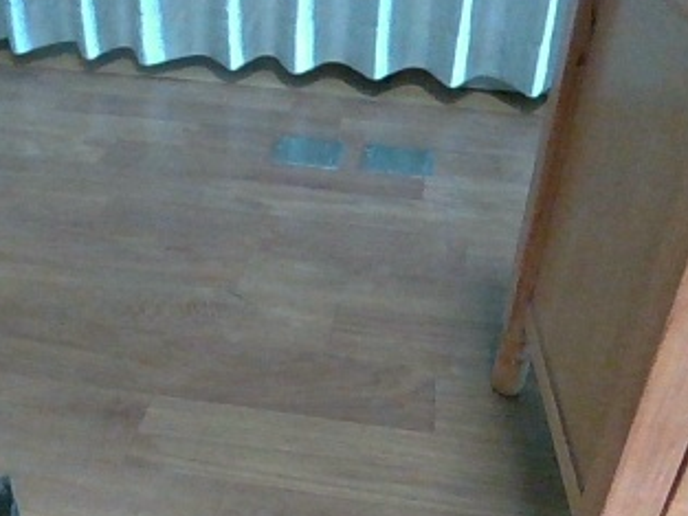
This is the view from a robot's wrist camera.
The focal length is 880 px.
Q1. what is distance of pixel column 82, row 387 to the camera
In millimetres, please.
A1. Roughly 964 mm from the viewpoint.

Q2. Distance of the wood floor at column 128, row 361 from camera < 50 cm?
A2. no

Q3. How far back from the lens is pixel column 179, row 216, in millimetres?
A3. It's 1366 mm away.

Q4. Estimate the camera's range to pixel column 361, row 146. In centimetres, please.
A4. Approximately 168.0 cm.

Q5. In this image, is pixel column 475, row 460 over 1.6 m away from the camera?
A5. no

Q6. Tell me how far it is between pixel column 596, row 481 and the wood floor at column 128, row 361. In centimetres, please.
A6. Somewhere around 60.2 cm.

